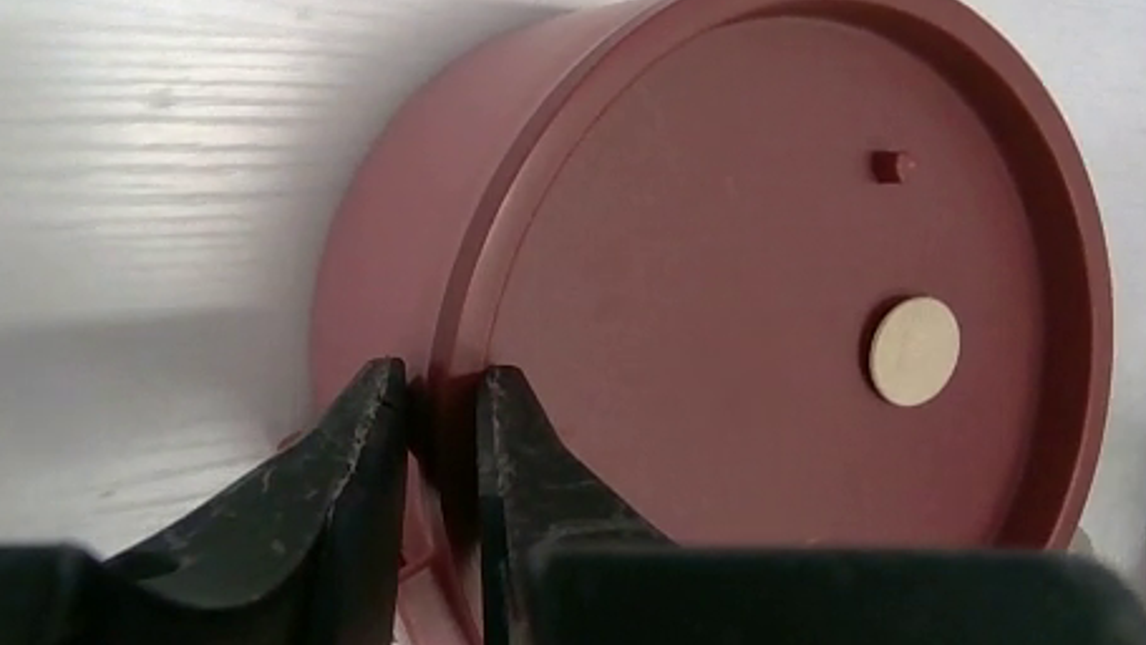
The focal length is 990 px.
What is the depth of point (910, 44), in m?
0.174
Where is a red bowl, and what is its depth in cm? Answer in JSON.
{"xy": [646, 202], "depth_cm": 15.9}
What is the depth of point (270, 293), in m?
0.195
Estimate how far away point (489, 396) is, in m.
0.127
